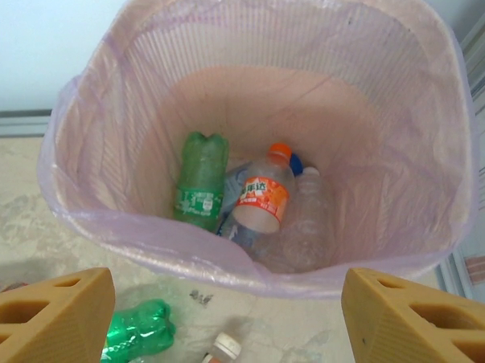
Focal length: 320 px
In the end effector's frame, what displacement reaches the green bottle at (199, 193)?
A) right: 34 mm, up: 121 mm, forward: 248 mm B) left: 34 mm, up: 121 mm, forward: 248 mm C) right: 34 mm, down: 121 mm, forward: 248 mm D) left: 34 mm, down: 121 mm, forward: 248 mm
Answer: D
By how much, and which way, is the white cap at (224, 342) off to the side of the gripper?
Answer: Left: 4 mm
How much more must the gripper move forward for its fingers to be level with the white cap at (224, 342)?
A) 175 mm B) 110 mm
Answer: A
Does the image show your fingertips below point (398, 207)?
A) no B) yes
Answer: B
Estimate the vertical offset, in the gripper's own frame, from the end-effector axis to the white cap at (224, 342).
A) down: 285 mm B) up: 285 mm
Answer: A
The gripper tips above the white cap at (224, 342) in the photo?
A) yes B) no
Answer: A
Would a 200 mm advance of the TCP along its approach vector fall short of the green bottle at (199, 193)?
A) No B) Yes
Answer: B
